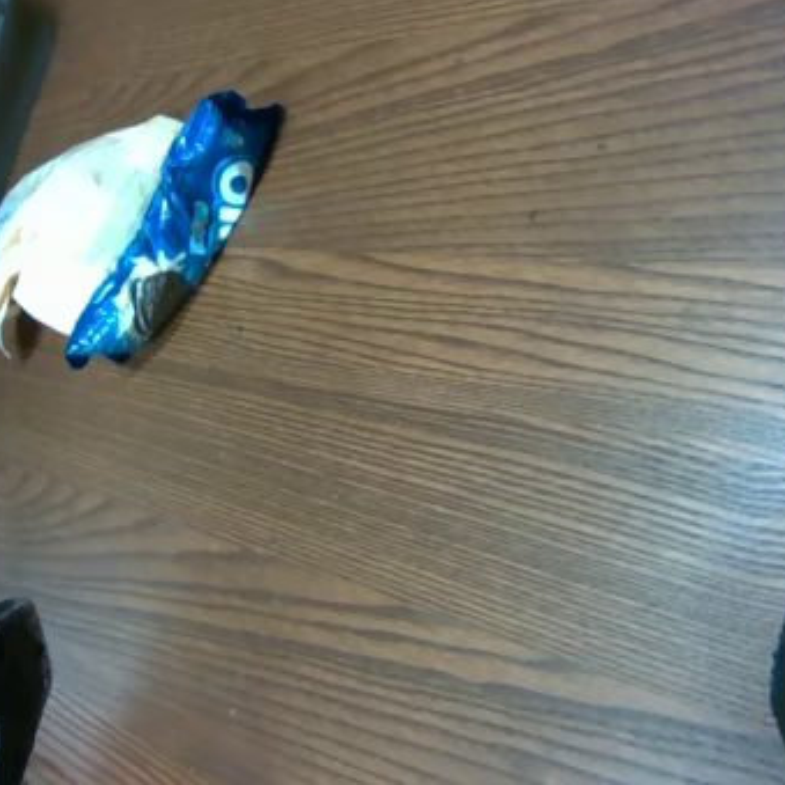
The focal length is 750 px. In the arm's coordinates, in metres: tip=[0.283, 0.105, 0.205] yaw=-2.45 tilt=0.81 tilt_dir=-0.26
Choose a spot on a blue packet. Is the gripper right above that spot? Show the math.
Blue packet: pixel (223, 144)
Where the gripper would land: (713, 559)
Gap right in the picture ~ -0.236 m
Gap up in the picture ~ 0.217 m
Picture right, in the arm's axes = (cos(yaw), sin(yaw)) = (cos(-2.45), sin(-2.45)) = (-0.770, -0.638)
Picture up, in the arm's axes = (-sin(yaw), cos(yaw)) = (0.638, -0.770)
Move = gap right * picture right + gap up * picture up = -0.236 * (-0.770, -0.638) + 0.217 * (0.638, -0.770) = (0.320, -0.017) m
Goal = tip + move = (0.283, 0.105) + (0.320, -0.017) = (0.603, 0.088) m
Length of the move = sqrt(0.320**2 + (-0.017)**2) = 0.320 m
Lined up (within 0.02 m)? 0.320 >= 0.02, so no
